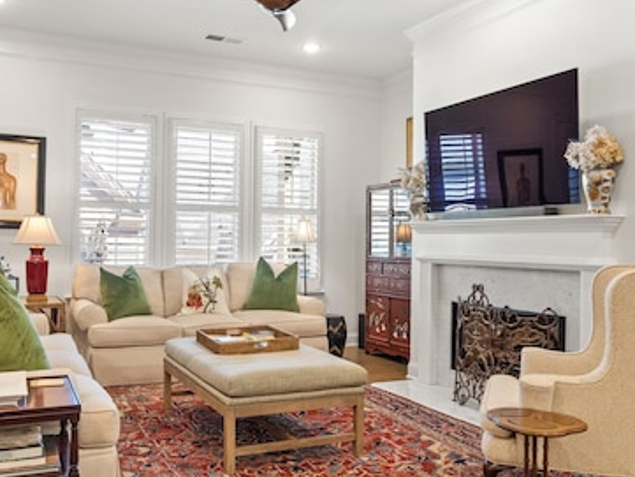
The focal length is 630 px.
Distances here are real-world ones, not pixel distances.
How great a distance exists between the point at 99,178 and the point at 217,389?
3.36 metres

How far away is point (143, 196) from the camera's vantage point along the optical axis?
20.1 ft

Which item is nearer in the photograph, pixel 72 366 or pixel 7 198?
pixel 72 366

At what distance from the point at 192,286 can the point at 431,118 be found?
8.56 ft

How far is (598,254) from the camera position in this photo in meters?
3.88

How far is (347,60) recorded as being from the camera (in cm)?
655

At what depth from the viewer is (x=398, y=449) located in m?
3.62

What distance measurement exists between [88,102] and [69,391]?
4.33m

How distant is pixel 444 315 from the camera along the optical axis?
523cm

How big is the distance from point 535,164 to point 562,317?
102 cm

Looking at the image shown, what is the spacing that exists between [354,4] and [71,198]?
3088 mm

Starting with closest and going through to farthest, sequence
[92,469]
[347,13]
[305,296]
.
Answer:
1. [92,469]
2. [347,13]
3. [305,296]

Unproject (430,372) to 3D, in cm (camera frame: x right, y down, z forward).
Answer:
(90, 109, 520)

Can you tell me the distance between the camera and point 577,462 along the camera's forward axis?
2.67 metres

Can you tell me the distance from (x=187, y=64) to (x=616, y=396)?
199 inches

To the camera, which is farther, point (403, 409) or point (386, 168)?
point (386, 168)

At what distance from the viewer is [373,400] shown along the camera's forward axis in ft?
15.4

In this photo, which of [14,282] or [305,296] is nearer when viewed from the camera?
[14,282]

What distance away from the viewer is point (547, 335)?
4.29 metres

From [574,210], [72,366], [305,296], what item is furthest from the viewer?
[305,296]

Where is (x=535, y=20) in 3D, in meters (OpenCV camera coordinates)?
(1.48, -1.49, 4.46)

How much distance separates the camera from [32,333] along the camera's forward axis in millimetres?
2663

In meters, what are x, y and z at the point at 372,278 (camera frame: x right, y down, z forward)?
(0.54, 0.41, 6.49)
